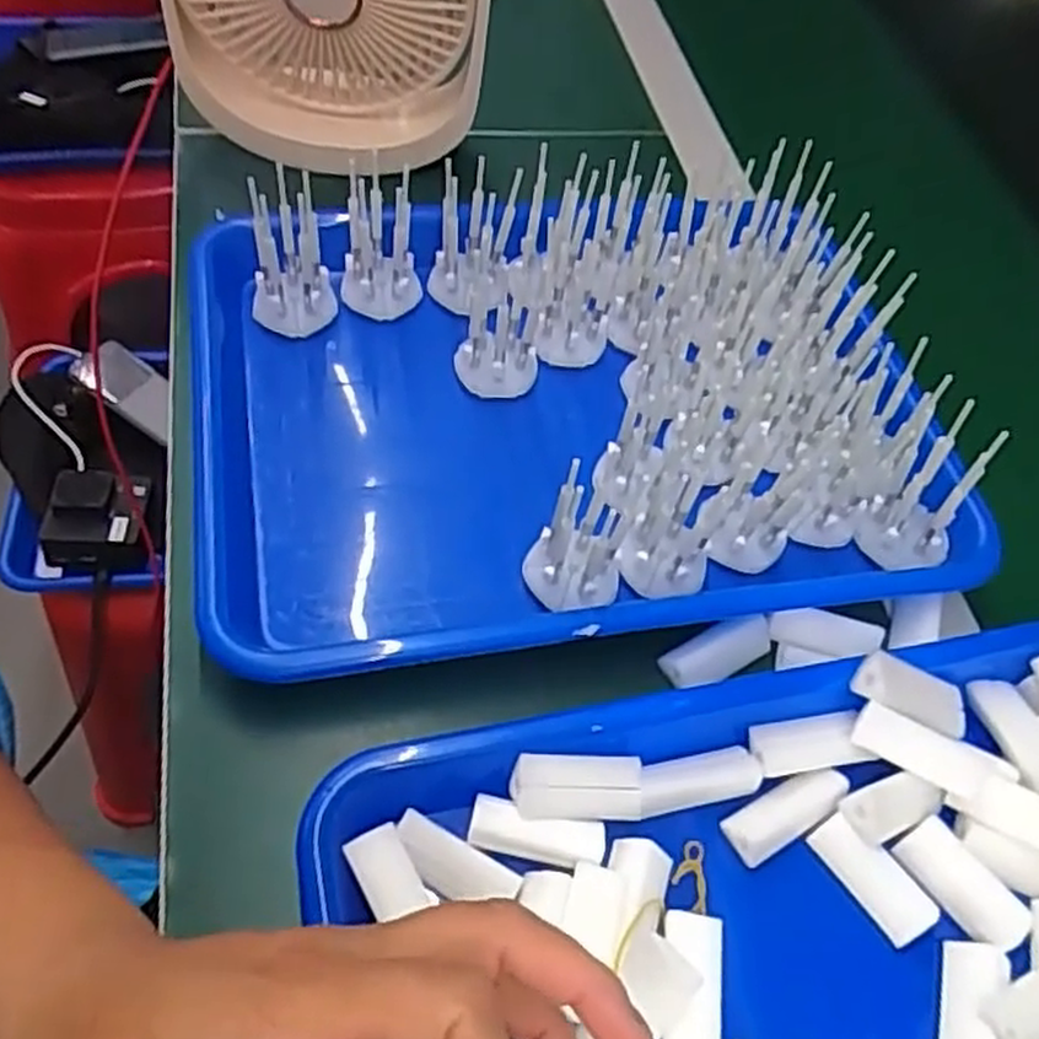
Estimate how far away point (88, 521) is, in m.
0.700
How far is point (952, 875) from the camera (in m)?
0.316
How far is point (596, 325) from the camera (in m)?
0.366
